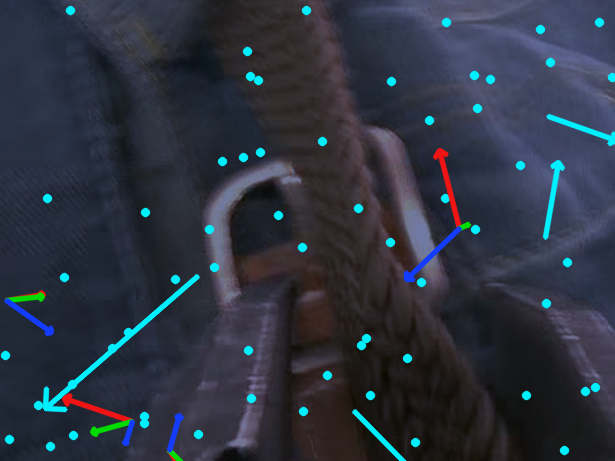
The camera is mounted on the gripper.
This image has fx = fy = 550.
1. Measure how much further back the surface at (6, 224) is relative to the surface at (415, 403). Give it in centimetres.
3.4 cm
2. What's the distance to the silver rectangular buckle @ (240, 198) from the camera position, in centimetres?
11.0 cm
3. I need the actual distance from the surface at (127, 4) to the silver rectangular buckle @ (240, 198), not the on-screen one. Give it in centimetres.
5.7 cm
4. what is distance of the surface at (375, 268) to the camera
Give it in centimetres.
8.6 cm
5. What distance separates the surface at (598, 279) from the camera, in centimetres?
12.9 cm
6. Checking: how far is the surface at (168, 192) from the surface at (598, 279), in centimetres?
10.3 cm
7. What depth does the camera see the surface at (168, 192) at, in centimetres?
12.1 cm
